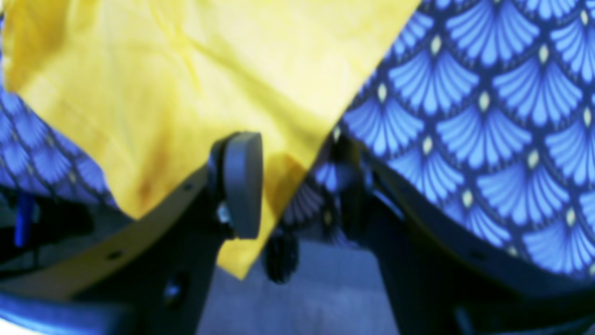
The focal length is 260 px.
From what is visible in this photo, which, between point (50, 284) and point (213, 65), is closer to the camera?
point (50, 284)

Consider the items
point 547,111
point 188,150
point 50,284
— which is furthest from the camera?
point 188,150

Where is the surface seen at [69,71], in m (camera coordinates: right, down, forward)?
(-0.128, -0.054, 0.141)

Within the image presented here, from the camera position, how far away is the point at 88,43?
13.5 cm

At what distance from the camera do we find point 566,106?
0.095 metres

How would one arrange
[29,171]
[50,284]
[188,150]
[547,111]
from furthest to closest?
[29,171] → [188,150] → [547,111] → [50,284]

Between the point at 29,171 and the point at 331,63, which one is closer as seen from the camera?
the point at 331,63

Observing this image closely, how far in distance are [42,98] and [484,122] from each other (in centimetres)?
23.2

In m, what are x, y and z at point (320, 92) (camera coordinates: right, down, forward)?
(0.010, -0.033, 0.114)

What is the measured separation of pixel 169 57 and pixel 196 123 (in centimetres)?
3.5

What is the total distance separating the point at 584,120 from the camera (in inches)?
3.72

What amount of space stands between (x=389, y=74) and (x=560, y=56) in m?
0.061

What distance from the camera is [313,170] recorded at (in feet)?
0.394

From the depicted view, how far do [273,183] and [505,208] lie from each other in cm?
10.0

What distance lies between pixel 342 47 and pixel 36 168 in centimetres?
20.0

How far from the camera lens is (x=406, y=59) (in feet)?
0.348

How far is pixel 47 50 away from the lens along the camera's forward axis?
14.1 cm

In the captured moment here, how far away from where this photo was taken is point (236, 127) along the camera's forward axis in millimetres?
123

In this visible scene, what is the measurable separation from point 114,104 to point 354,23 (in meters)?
0.129

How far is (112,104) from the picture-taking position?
0.137 m

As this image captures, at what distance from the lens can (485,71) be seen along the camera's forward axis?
0.100 m

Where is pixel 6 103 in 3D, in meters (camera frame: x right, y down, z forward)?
(-0.187, -0.041, 0.159)

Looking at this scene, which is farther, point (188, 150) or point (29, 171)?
point (29, 171)
